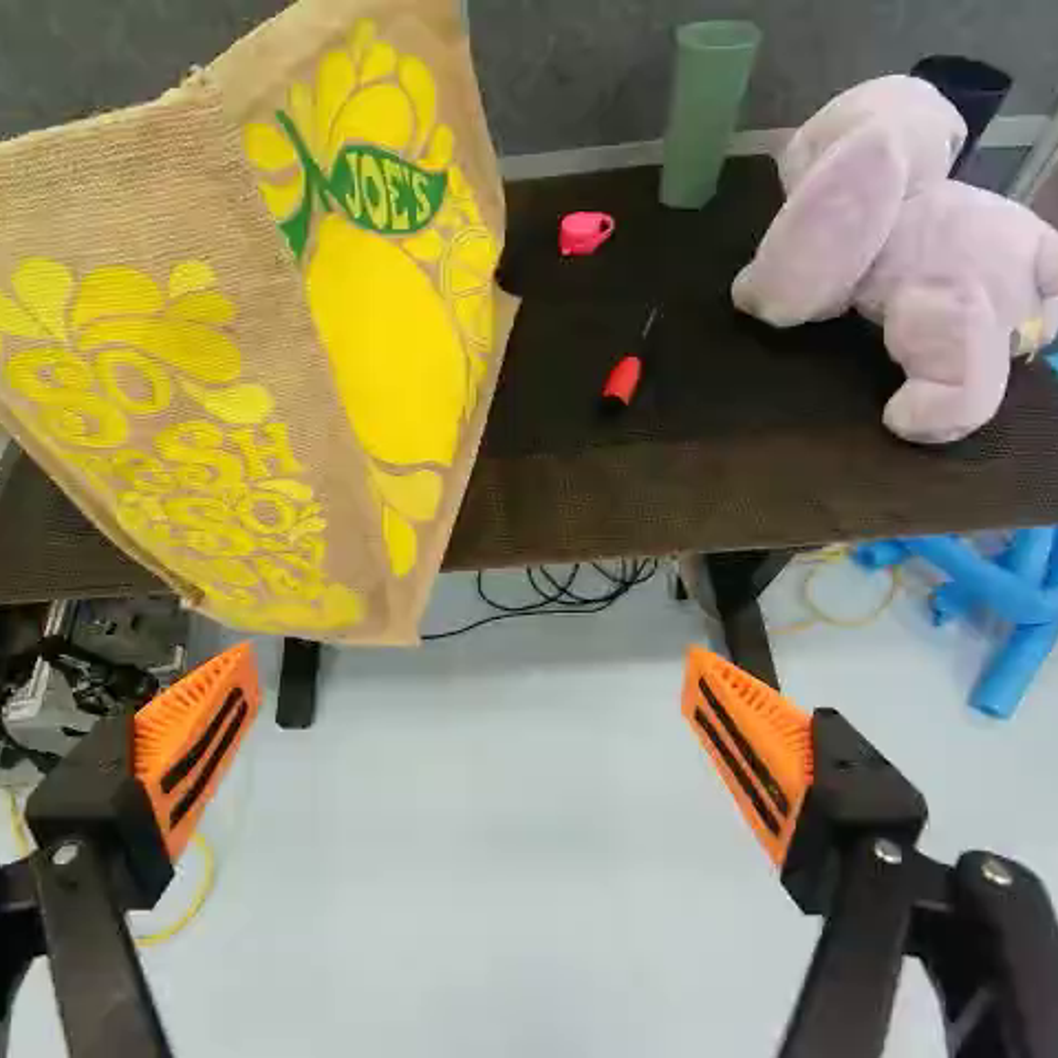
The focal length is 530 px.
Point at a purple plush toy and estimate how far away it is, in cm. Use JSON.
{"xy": [926, 254], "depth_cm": 41.9}
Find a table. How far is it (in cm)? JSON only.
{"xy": [715, 474], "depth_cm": 46.8}
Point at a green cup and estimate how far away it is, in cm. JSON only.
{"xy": [710, 111], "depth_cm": 58.7}
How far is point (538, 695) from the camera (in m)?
1.014
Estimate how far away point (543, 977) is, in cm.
80.1
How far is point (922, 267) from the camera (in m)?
0.423
